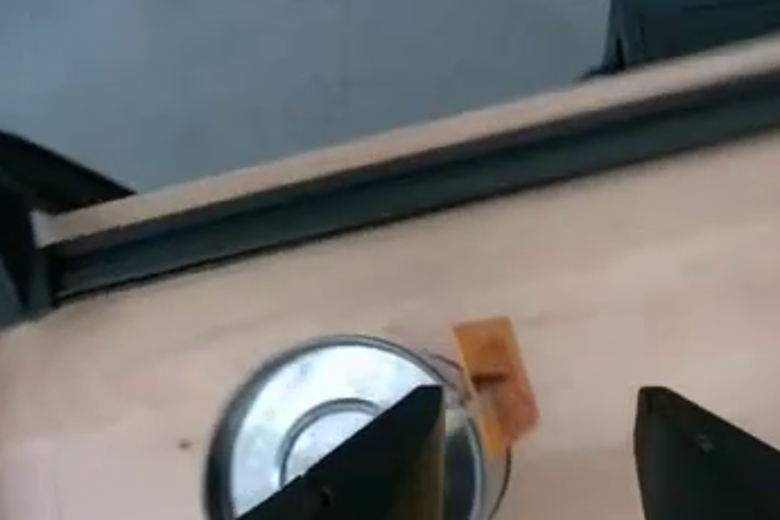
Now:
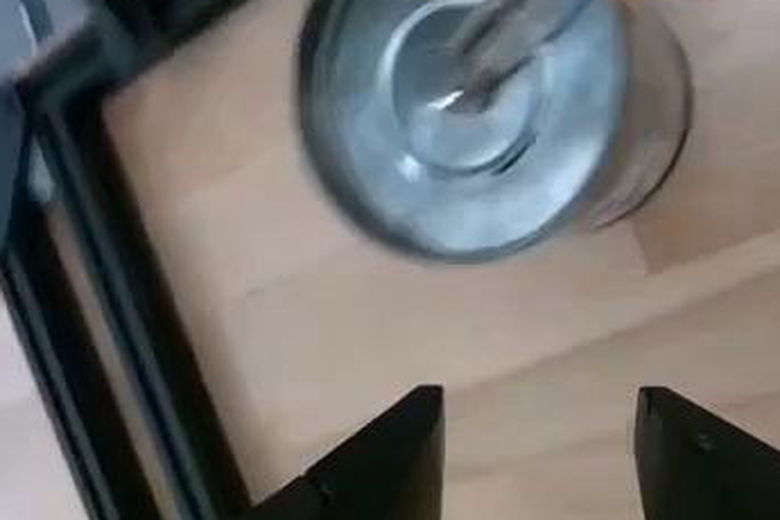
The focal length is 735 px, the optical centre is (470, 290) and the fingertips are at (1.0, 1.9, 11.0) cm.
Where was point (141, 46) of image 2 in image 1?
[24, 297]
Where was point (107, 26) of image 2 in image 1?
out of view
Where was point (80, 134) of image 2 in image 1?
out of view
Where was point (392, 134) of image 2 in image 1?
[269, 463]
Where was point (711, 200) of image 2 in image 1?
out of view
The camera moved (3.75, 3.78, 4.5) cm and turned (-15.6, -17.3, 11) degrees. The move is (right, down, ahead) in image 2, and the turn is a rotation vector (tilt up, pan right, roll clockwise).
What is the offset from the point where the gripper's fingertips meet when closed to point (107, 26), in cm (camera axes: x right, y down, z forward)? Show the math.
In image 1: out of view, so can't triangulate
Depth ~ 26.8 cm
Right of the camera ~ -13.4 cm
Down from the camera ~ -9.8 cm
From the fingertips = (right, down, depth) - fingertips = (-13.4, -9.8, 26.8) - (1.0, 1.9, 11.0) = (-14.4, -11.7, 15.8) cm
Between the fingers? no
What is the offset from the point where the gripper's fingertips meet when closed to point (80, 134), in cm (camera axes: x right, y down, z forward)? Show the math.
In image 1: out of view, so can't triangulate
Depth ~ 29.9 cm
Right of the camera = (x - centre x) * depth / focal length = (80 - 470) * 29.9 / 735 = -15.9 cm
Down from the camera = (y - centre y) * depth / focal length = (134 - 290) * 29.9 / 735 = -6.3 cm
From the fingertips = (right, down, depth) - fingertips = (-15.9, -6.3, 29.9) - (1.0, 1.9, 11.0) = (-16.9, -8.2, 18.9) cm
Between the fingers? no
